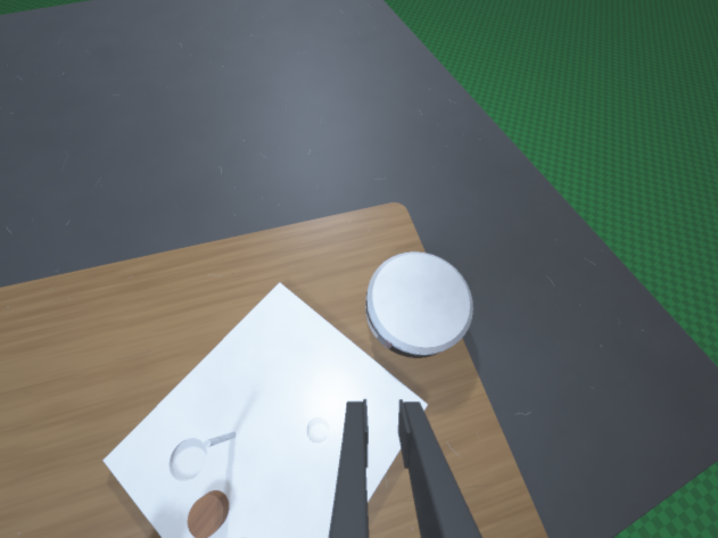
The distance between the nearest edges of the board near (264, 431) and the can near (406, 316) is 0.015 m.
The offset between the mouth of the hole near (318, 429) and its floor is 0.004 m.
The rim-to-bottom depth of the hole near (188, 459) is 0.004 m.
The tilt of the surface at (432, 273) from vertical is 90°.
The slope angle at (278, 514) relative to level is 0°.
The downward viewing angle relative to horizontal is 66°.
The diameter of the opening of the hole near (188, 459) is 0.025 m.
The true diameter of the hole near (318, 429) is 0.017 m.
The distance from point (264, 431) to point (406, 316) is 0.132 m.
